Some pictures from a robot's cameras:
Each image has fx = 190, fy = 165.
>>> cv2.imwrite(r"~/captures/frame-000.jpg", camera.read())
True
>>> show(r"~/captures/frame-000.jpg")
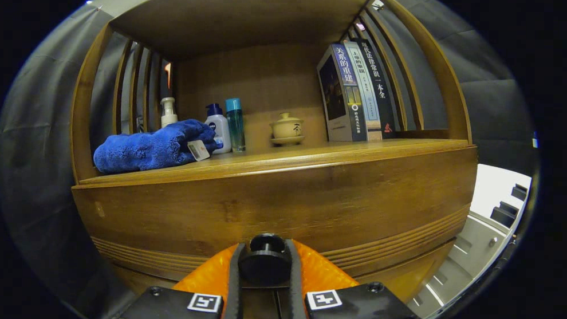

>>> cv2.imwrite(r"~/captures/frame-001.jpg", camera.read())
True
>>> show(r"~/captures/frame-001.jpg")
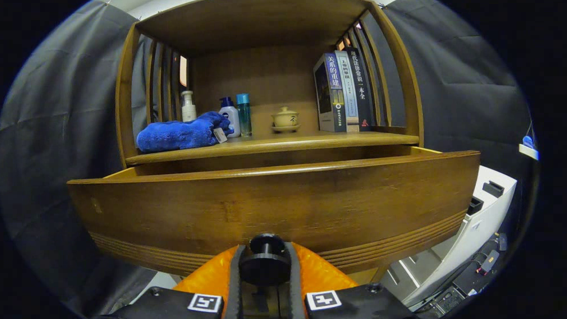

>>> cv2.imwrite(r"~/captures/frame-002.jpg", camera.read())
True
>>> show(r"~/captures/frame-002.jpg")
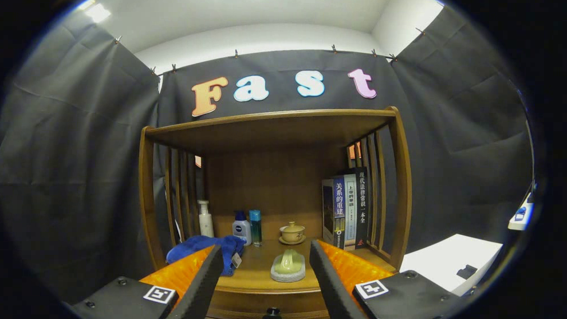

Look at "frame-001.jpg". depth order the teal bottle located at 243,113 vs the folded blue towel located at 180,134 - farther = The teal bottle
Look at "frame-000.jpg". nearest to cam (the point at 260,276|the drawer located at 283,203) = The point at 260,276
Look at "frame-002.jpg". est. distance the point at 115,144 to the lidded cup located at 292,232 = 1.06 metres
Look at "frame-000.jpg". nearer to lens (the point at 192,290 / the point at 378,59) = The point at 192,290
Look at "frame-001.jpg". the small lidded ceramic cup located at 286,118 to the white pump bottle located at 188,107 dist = 0.30 metres
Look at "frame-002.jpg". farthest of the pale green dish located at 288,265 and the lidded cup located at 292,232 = The lidded cup
